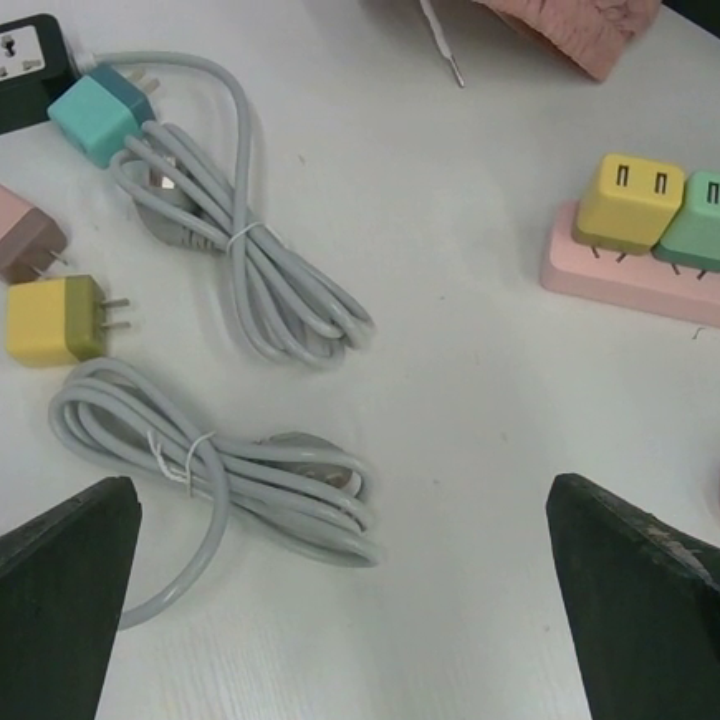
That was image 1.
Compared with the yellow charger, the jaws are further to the left in the image.
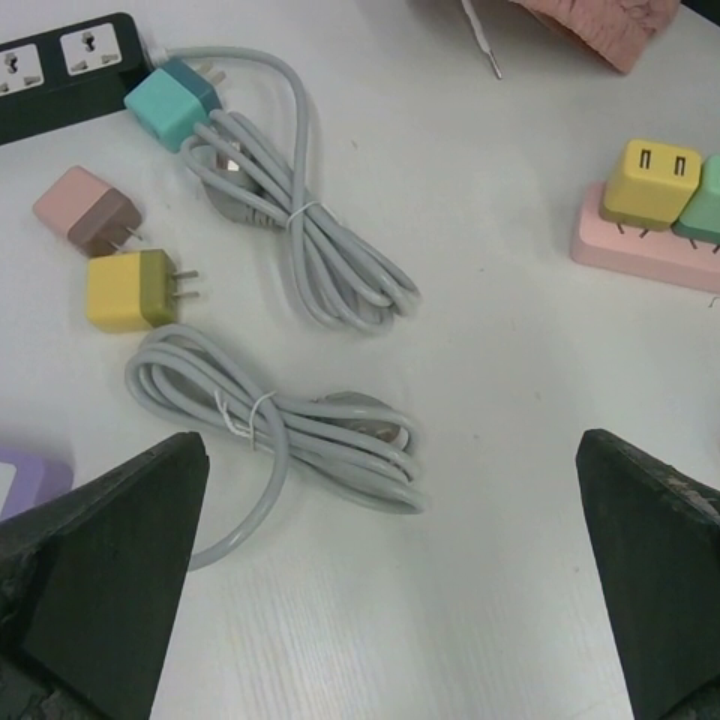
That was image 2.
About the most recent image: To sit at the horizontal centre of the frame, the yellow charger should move left.
